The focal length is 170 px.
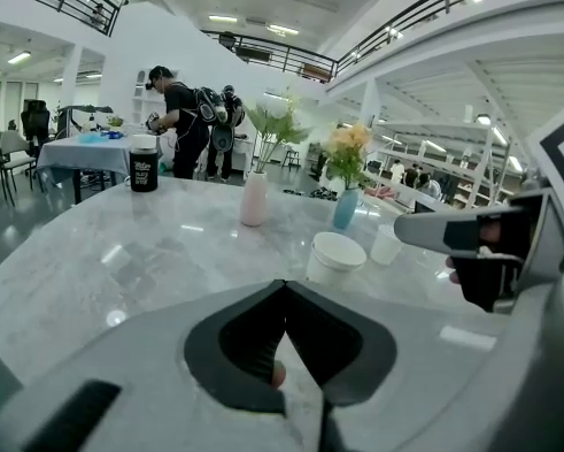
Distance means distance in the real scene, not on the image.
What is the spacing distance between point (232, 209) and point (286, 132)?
9.71 inches

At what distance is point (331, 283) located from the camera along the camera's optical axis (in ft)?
0.702

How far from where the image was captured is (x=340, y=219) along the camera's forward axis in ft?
1.610

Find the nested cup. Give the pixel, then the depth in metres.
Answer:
[333,254], 0.208 metres

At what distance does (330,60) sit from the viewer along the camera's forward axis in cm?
345.6

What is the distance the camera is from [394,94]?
8.146ft

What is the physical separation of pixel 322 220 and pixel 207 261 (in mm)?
361

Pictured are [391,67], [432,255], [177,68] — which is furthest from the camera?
[177,68]

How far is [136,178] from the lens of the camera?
386 mm

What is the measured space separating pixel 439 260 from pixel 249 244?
1.828 ft

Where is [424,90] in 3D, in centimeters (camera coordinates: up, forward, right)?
(238.4, 201.5, 266.5)

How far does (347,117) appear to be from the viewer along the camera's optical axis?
464.7 centimetres

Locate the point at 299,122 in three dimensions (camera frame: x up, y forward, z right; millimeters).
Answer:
(220, 328, 37)

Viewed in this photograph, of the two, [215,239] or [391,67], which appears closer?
[215,239]

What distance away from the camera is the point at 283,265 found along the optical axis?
0.318 m

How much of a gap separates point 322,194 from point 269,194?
7.774 ft

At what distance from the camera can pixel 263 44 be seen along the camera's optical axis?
3202 mm

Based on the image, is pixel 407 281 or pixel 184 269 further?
pixel 407 281
